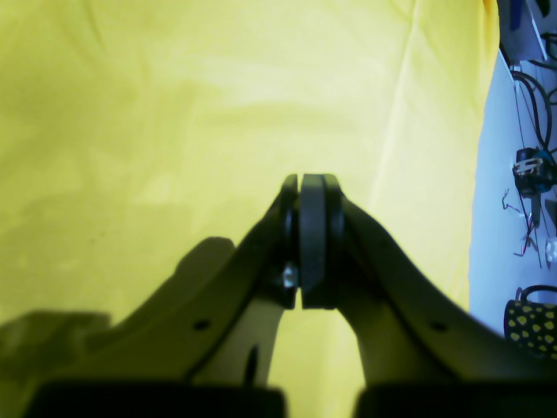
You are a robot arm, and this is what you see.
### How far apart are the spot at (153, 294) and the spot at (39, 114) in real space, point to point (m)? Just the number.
0.094

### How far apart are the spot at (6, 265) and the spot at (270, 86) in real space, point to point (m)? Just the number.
0.170

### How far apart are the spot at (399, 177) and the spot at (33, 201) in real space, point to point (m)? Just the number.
0.285

